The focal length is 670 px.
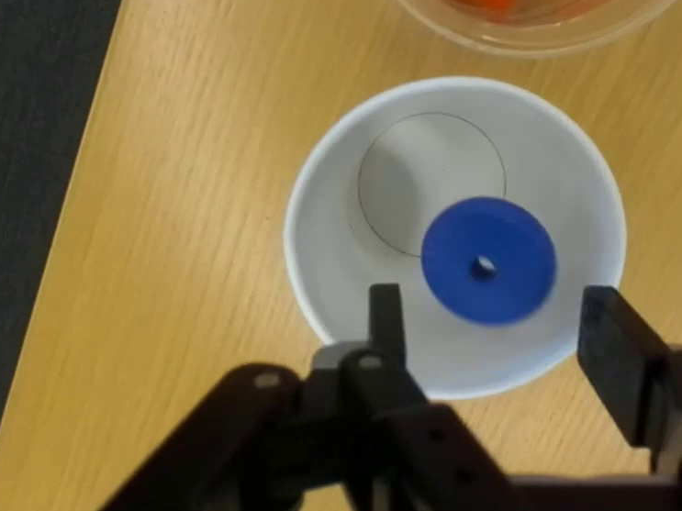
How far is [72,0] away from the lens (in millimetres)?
1272

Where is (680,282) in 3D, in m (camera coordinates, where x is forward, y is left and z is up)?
(0.283, -0.146, -0.011)

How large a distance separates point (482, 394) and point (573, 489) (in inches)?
3.56

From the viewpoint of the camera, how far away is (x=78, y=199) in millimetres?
295

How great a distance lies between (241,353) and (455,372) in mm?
140

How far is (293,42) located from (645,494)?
223 millimetres

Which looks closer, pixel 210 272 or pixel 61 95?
pixel 210 272

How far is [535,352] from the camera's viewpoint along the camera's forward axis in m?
0.185

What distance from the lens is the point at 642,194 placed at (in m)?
0.274

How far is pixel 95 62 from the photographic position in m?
1.297

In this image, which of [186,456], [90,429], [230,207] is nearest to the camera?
[186,456]

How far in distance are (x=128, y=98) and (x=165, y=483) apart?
0.221 m

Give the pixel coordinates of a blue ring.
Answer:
[461, 239]

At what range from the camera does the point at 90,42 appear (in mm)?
1289

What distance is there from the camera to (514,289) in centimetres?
15.7

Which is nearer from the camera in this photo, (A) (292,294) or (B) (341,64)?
(B) (341,64)

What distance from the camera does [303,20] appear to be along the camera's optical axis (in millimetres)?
268

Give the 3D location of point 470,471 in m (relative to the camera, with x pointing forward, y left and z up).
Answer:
(0.089, -0.017, -0.028)
